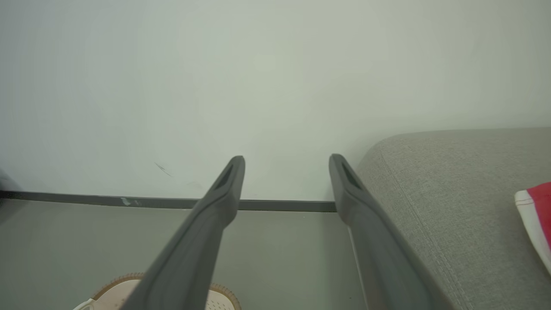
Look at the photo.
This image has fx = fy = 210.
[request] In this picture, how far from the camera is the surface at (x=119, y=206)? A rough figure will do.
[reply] 75 centimetres
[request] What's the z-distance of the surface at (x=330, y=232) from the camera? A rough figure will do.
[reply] 60 centimetres
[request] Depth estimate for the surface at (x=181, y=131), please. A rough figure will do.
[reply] 55 centimetres
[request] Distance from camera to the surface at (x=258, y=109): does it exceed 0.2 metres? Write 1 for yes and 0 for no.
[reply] 1
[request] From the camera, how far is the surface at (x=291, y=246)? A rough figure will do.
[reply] 58 centimetres
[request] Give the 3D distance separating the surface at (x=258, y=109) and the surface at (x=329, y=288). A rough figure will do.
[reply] 44 centimetres
